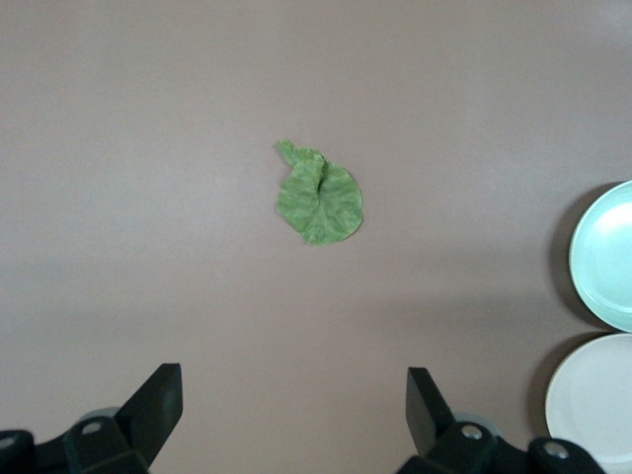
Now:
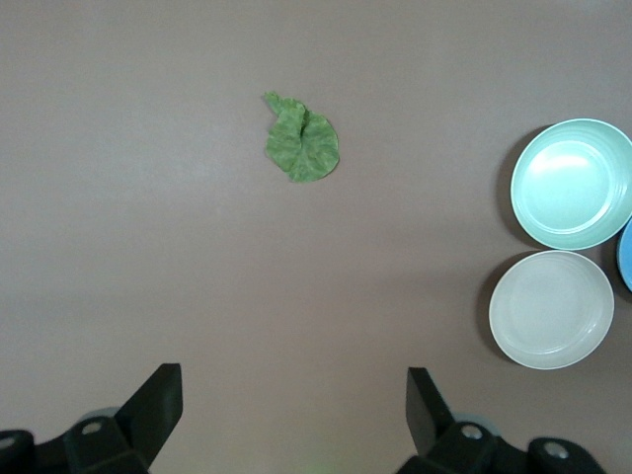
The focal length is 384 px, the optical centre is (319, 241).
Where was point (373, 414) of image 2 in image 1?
out of view
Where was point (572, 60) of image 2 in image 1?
out of view
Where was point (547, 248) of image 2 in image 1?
[617, 330]
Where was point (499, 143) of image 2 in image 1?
[553, 203]
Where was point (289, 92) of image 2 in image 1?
[306, 141]
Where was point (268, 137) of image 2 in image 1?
[279, 192]
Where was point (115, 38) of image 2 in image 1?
[110, 78]
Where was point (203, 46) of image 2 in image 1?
[209, 89]
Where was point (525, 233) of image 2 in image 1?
[588, 310]
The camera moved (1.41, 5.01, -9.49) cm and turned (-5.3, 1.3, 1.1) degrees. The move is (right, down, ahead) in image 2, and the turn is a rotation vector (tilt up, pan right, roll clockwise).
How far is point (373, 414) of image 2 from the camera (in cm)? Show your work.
Same point in image 1: out of view, so can't triangulate
Estimated depth ≈ 66.1 cm
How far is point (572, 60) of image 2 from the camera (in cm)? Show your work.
Same point in image 1: out of view, so can't triangulate
Estimated depth ≈ 57.4 cm
